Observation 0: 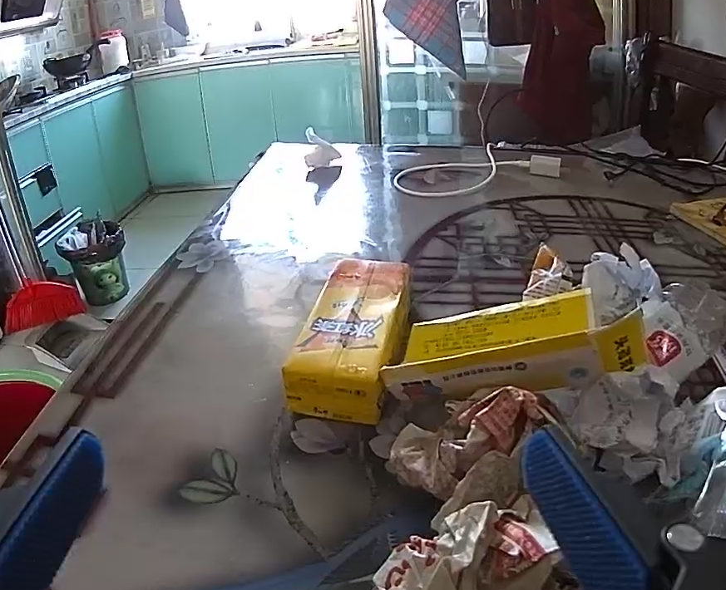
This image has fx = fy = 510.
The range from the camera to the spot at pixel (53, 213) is 1949 millimeters.
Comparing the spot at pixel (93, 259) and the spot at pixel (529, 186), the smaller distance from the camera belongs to the spot at pixel (529, 186).
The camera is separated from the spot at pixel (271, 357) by 353 millimeters.
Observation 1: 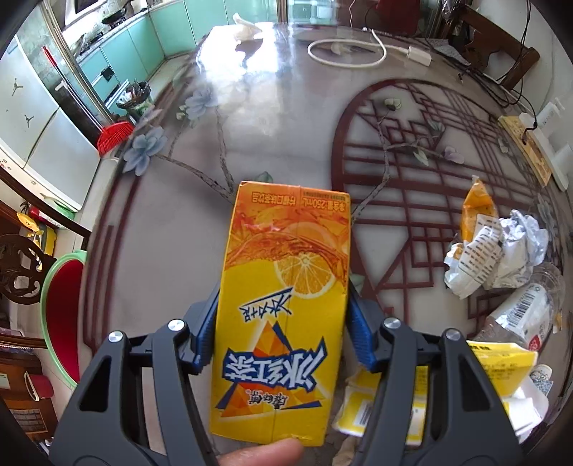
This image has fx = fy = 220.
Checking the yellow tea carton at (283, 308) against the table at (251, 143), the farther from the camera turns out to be the table.
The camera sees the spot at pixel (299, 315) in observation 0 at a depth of 396 millimeters.
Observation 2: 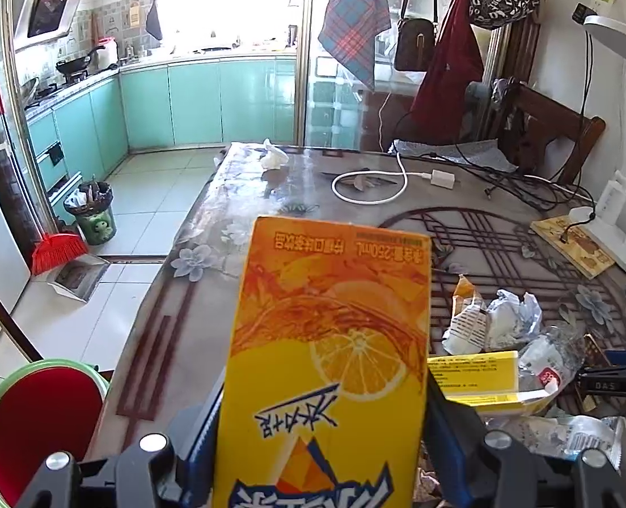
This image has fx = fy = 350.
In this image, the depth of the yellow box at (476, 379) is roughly 232 millimeters.
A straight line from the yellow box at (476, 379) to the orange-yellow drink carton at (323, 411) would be 200 millimeters long.
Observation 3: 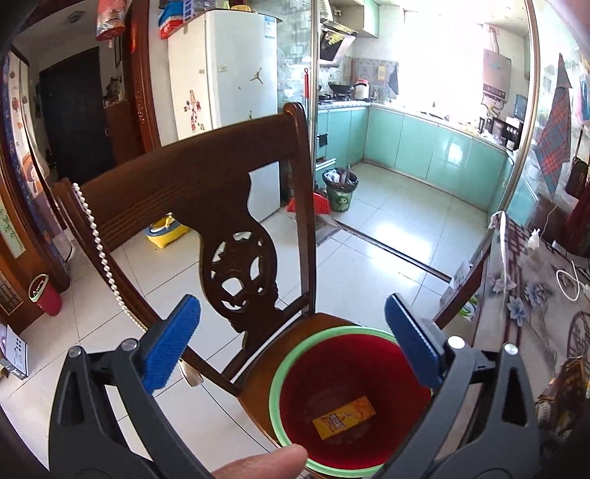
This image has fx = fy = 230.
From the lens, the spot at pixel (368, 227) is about 1630 millimeters away.
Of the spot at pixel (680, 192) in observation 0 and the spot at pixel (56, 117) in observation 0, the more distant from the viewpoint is the spot at pixel (56, 117) in observation 0.
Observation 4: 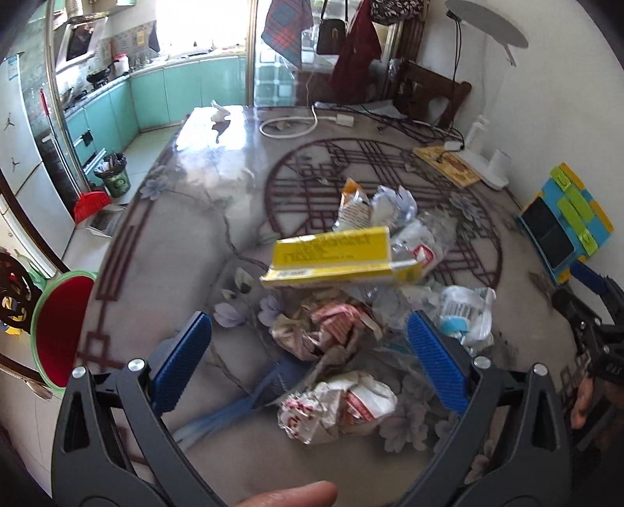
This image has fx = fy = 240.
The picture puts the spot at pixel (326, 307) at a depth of 185 millimeters.
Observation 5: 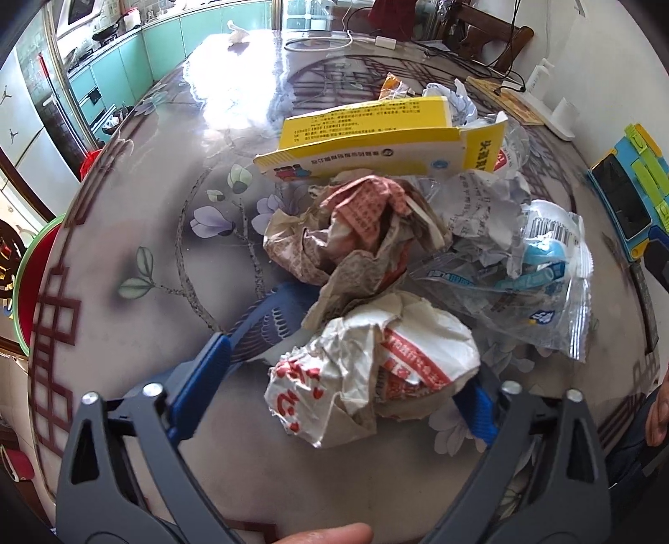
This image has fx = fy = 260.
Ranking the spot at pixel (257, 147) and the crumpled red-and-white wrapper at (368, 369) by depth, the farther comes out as the spot at pixel (257, 147).
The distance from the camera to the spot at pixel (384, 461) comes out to 106 millimeters.
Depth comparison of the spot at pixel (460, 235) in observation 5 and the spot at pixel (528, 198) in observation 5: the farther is the spot at pixel (460, 235) in observation 5.
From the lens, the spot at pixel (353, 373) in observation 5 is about 74 millimeters away.
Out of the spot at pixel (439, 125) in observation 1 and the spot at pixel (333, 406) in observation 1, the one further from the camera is the spot at pixel (439, 125) in observation 1.
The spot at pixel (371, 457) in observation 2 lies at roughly 77 millimeters from the camera.
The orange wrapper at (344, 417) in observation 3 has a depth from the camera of 349 millimeters.
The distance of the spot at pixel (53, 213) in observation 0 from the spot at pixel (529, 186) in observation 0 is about 2069 millimeters.
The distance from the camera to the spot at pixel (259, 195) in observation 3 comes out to 1544 millimeters.
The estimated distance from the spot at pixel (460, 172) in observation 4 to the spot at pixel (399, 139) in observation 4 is 178 millimeters.
